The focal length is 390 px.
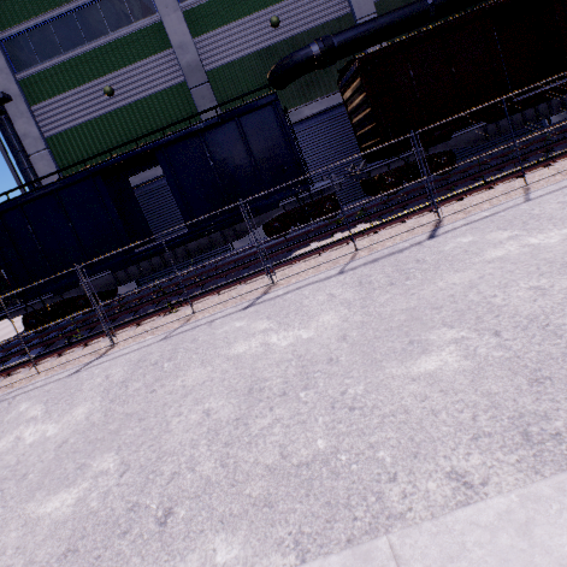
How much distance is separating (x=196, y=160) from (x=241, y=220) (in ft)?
8.30

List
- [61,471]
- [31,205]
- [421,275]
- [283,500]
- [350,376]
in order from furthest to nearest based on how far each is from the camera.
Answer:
[31,205] → [421,275] → [61,471] → [350,376] → [283,500]

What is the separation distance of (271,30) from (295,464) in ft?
59.6

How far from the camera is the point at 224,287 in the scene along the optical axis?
10067 mm

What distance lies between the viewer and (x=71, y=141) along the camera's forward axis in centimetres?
1690

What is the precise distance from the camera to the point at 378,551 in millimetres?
2229

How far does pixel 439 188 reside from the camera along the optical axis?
11.9 meters

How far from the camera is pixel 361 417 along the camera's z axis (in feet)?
13.5

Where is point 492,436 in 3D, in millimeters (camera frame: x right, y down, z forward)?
(1678, 1219, 3294)

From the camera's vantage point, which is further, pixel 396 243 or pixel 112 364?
pixel 396 243

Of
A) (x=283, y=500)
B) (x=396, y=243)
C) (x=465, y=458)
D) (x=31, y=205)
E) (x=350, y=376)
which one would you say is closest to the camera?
(x=465, y=458)

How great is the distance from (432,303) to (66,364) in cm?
847

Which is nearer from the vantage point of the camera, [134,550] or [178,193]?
[134,550]

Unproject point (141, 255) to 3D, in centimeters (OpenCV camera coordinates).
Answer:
(-497, -99, 1313)

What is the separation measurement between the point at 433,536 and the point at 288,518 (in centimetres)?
141

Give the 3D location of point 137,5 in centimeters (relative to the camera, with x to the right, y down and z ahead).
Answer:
(-647, -1233, 1592)

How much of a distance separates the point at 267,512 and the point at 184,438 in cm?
190

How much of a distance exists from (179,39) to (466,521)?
19191mm

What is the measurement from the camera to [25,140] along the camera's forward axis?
16556 millimetres

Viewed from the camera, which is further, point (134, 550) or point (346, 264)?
point (346, 264)

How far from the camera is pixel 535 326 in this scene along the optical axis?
4482mm

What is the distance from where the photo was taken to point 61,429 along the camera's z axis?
659 cm

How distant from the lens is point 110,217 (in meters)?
12.9
